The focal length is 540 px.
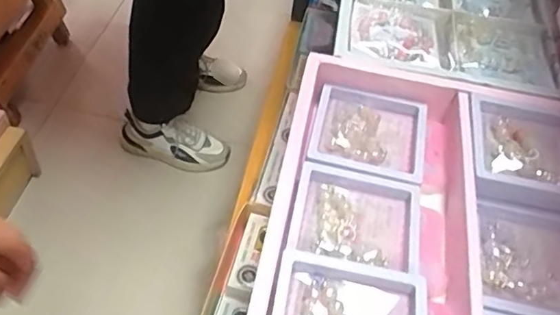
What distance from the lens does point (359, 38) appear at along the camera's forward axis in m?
0.489

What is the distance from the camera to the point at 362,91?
0.462 metres

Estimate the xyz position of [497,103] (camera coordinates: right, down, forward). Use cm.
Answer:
(17.9, -4.4, 44.8)

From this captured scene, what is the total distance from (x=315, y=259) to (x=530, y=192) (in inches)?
6.96

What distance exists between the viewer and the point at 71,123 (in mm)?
1463

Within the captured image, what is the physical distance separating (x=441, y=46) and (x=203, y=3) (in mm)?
693

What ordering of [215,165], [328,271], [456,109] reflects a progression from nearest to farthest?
[328,271]
[456,109]
[215,165]

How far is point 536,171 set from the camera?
1.338 feet

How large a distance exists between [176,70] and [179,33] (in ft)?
0.396

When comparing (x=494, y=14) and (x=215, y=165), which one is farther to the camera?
(x=215, y=165)

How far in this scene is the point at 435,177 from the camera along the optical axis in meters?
0.424

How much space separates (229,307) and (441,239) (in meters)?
0.319

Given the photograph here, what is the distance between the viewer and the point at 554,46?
50.2 cm

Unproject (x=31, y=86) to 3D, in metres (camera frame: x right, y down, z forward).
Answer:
(-0.699, -0.200, 1.507)

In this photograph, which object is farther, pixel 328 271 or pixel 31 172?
pixel 31 172

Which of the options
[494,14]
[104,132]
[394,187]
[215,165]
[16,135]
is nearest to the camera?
[394,187]

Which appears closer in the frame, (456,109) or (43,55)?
(456,109)

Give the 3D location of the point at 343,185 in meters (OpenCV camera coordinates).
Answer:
(0.048, 0.021, 0.405)

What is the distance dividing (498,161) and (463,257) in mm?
85

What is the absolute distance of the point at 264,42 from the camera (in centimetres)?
148.9

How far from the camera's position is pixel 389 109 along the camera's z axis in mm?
463

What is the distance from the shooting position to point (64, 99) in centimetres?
148.9

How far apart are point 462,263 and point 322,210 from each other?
4.04 inches
